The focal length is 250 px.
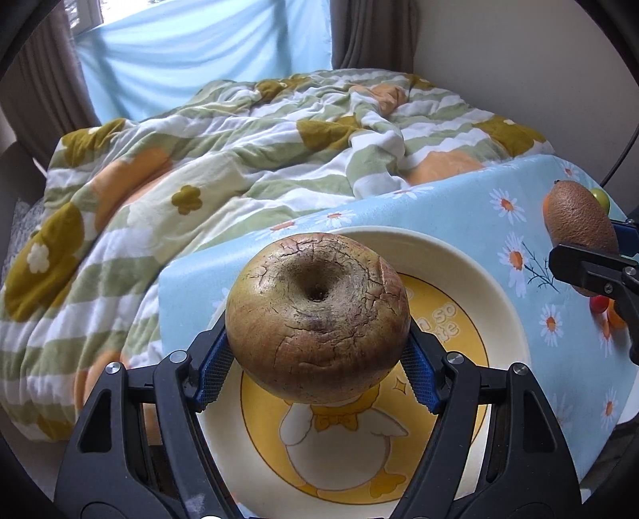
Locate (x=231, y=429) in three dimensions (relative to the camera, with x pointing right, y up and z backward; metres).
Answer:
(-0.048, -0.104, -0.103)

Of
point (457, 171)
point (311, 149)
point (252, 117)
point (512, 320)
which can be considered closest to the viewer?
point (512, 320)

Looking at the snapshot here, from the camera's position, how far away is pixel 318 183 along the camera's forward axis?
489mm

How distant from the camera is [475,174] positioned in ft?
0.83

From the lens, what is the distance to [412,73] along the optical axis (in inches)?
43.25

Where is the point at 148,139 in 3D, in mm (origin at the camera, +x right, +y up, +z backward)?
(-426, 264, -469)

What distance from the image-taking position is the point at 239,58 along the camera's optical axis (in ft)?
3.08

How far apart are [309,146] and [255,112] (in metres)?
0.36

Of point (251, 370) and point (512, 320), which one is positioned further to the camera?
point (512, 320)

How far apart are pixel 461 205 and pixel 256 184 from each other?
1.331ft

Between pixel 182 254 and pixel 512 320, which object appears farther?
pixel 182 254

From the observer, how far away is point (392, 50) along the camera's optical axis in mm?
1037

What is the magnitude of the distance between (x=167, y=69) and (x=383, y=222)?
1298 millimetres

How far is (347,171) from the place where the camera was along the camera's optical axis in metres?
0.47

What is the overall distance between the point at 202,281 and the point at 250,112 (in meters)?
0.77

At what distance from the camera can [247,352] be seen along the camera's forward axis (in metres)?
0.07

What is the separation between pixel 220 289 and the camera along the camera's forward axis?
17.6 centimetres

